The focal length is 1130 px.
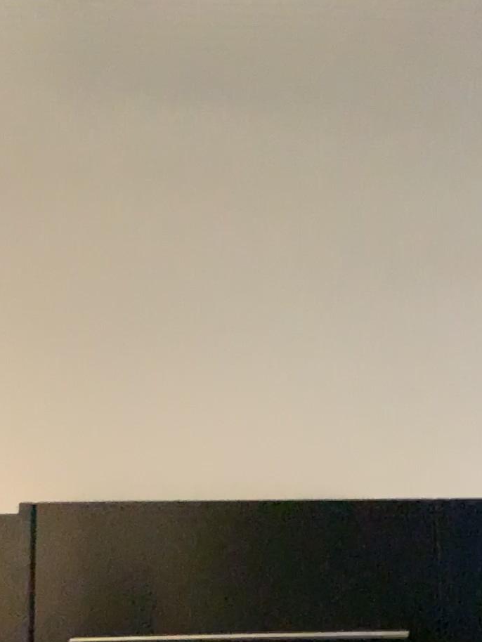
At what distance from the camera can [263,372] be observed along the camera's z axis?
7.13ft

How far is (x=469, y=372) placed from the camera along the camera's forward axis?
7.24 feet

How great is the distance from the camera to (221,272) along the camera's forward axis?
222 cm

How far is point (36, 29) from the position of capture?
229cm

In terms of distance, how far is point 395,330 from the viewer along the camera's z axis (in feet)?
7.27

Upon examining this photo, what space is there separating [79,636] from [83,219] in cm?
97

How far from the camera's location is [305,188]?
89.4 inches

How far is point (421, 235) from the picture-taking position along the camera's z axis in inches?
89.3

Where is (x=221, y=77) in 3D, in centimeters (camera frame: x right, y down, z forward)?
(-4, -49, 231)

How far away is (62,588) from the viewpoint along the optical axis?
1477mm

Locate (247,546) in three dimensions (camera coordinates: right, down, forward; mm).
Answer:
(9, 306, 1508)

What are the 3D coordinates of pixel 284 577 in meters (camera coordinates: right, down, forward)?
(0.06, 0.35, 1.50)

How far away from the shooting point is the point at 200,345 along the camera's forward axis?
85.7 inches
